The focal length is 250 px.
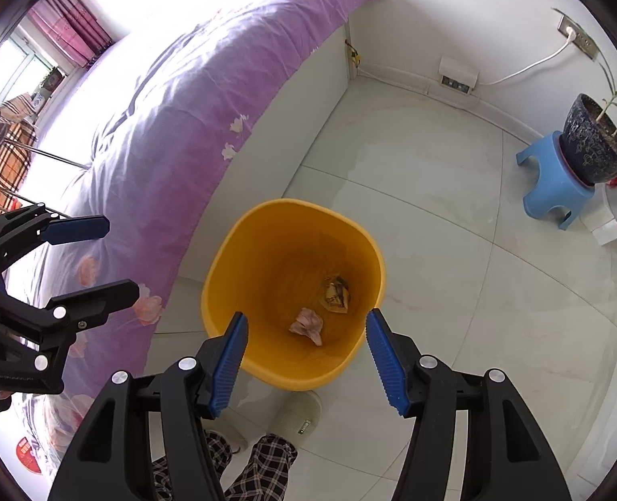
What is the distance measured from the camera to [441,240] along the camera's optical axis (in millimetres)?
621

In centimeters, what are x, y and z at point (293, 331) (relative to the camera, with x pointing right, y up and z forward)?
(-2.8, -15.6, 45.8)

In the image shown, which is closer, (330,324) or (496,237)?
(330,324)

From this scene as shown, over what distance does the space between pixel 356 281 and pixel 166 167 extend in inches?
14.52

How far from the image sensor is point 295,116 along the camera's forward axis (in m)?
0.59

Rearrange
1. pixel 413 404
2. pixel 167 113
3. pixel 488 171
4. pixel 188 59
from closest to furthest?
pixel 413 404
pixel 167 113
pixel 188 59
pixel 488 171

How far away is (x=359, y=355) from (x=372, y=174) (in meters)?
0.52

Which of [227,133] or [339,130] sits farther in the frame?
[339,130]

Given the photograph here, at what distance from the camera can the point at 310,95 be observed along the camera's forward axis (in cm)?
61.1

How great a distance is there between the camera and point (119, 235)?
25.9 centimetres

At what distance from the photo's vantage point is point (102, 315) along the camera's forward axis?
0.08 metres

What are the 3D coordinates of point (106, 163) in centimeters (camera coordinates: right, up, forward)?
(-32.0, 13.9, 27.5)

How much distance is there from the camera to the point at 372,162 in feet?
2.36

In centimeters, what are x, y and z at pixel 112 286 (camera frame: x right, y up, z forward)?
(-9.6, -1.7, 9.1)

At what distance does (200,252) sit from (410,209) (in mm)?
561

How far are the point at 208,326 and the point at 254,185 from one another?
0.38 meters

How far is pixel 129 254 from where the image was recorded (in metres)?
0.27

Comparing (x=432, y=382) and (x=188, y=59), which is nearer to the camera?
(x=432, y=382)

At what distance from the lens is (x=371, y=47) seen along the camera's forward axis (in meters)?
0.67

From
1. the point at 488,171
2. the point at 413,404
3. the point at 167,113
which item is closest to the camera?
the point at 413,404

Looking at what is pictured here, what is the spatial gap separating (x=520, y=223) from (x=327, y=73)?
0.79 m

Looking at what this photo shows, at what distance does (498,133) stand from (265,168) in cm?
88.5

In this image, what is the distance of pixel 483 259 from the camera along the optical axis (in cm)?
58.2
